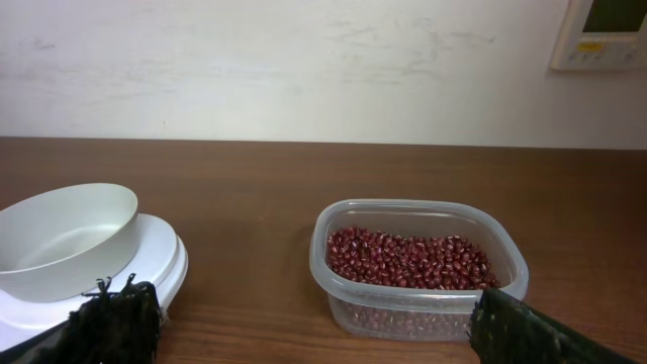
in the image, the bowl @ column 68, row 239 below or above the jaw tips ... above
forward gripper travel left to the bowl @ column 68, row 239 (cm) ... 19
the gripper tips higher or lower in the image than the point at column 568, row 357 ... higher
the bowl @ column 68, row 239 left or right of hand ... left
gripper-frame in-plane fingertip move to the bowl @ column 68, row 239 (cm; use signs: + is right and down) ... (-25, 11)
